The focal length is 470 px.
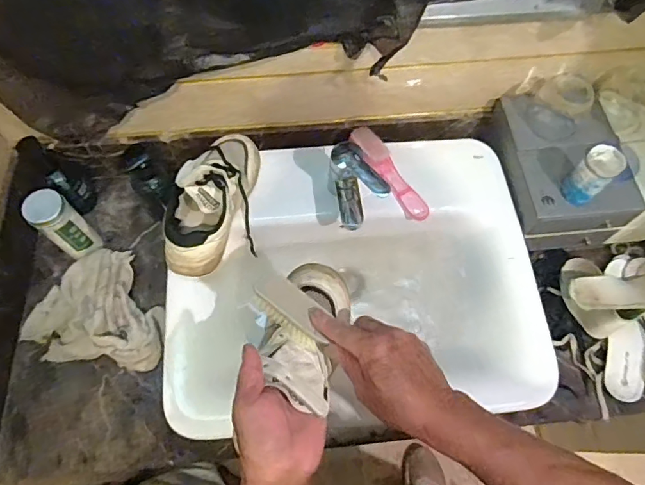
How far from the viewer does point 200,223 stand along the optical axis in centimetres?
73.1

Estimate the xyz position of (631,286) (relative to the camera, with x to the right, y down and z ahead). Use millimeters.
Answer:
(493, 70, 748)

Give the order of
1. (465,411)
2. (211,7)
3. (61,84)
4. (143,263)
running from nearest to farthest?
(465,411) < (211,7) < (61,84) < (143,263)

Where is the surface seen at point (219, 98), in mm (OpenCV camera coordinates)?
(-177, -247, 814)

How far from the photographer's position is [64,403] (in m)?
0.735

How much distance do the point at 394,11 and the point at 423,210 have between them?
0.962ft

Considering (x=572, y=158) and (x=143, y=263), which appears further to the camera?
(x=143, y=263)

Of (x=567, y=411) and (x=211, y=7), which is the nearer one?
(x=211, y=7)

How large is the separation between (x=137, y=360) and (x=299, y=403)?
373mm

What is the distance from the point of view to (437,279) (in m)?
0.786

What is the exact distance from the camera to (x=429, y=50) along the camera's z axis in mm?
738

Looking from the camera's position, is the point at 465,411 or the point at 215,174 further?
the point at 215,174

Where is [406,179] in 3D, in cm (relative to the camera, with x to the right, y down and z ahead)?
(13.8, -10.3, 77.4)

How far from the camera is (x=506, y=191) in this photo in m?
0.771

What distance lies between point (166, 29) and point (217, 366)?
46.0 cm

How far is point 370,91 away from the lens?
0.758 meters

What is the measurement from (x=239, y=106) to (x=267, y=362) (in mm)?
498

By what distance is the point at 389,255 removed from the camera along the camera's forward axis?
788 millimetres

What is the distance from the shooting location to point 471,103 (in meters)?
0.832

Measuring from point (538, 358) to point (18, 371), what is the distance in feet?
2.630

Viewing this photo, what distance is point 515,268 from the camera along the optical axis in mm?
711

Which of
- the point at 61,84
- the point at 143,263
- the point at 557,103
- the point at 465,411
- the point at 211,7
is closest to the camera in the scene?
the point at 465,411

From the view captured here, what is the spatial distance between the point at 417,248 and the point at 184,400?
0.422 metres
